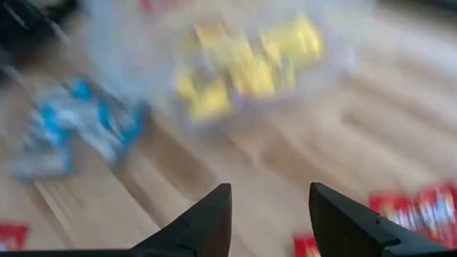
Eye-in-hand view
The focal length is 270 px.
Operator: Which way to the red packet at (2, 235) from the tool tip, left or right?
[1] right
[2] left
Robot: [2]
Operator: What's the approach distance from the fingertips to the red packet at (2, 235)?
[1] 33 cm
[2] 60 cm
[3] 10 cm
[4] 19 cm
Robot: [4]
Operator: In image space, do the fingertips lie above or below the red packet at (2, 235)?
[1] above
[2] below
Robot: [1]
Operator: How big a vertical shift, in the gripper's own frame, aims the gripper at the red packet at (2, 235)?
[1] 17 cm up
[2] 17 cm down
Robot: [2]
